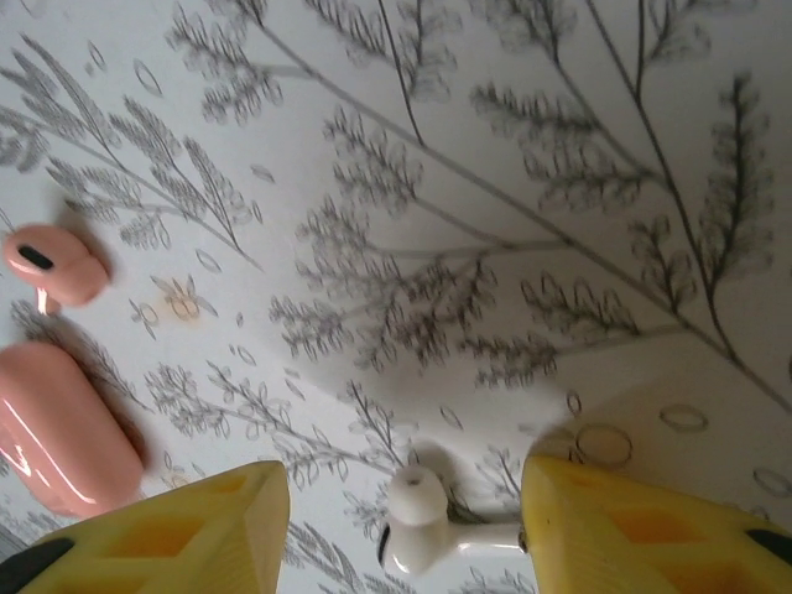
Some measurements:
The lateral move that lines the hand up with the pink earbud near <42, 254> is 83 millimeters to the left.
The lateral correction needed for the pink case near <67, 448> is to the left.
The side-to-side move that centers the gripper on the white earbud near <418, 535> is 3 millimeters to the right.
Measured along the approach axis, the fingertips are short of the pink case near <67, 448> by 36 millimeters.
